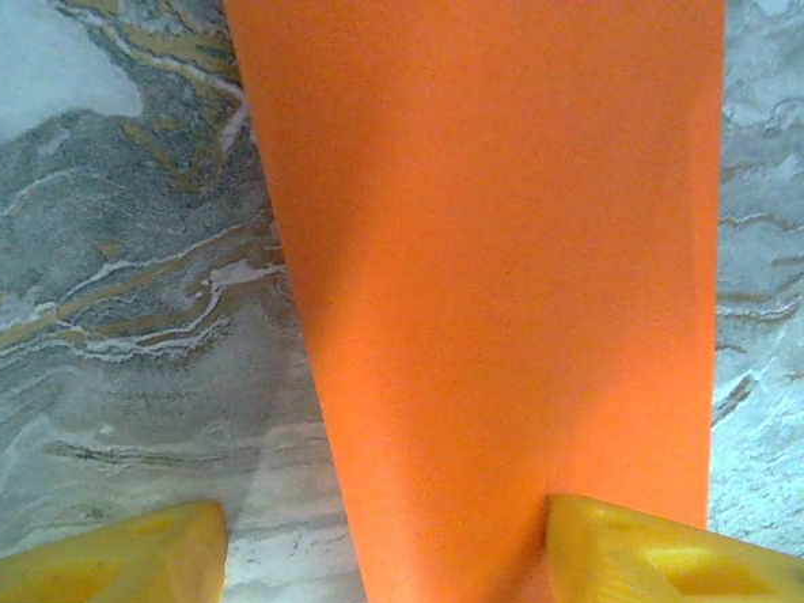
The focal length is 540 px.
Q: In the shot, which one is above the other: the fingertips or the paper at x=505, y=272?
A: the paper at x=505, y=272
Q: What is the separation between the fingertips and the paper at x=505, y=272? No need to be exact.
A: 2 in
